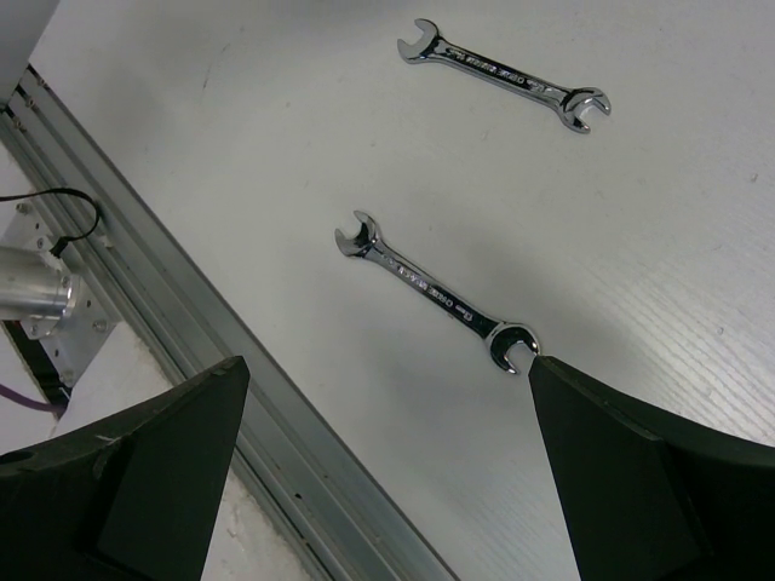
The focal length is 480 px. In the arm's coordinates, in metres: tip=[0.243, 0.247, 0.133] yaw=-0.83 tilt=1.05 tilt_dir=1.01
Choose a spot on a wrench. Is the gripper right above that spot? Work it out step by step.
Wrench: pixel (569, 103)
Where the gripper would land: (494, 366)
Error right in the picture ≈ 0.053 m
Error up in the picture ≈ 0.151 m
Picture right, in the arm's axes = (cos(yaw), sin(yaw)) = (cos(-0.83), sin(-0.83)) = (0.675, -0.738)
Picture up, in the arm's axes = (-sin(yaw), cos(yaw)) = (0.738, 0.675)
Move = error right × picture right + error up × picture up = 0.053 × (0.675, -0.738) + 0.151 × (0.738, 0.675) = (0.147, 0.063) m
Goal = tip + move = (0.243, 0.247) + (0.147, 0.063) = (0.390, 0.310) m
Length of the move = √(0.147² + 0.063²) = 0.160 m
Lined up (within 0.02 m)? 0.160 ≥ 0.02, so no
